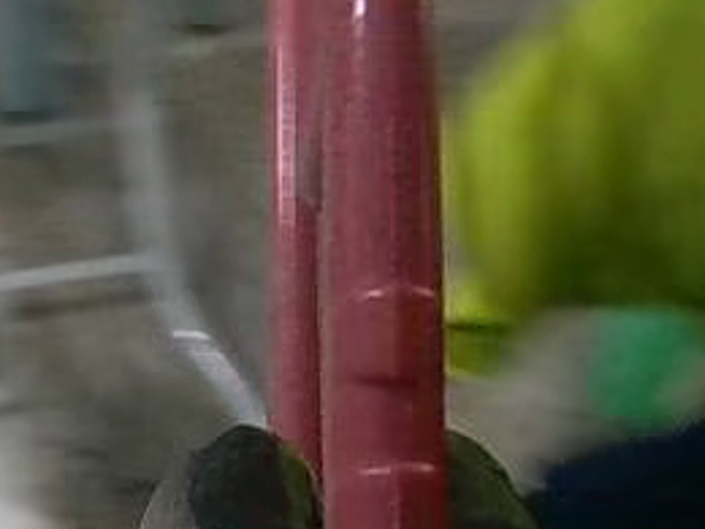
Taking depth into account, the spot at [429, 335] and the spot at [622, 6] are 273 mm apart.
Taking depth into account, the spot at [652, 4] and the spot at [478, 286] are 102 mm apart.
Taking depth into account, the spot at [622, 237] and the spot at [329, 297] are 298 mm apart.
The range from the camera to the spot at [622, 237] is 349 mm.
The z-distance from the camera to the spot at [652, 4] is 311 mm.
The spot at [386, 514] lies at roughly 59 mm from the camera.
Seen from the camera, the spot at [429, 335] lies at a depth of 62 mm.
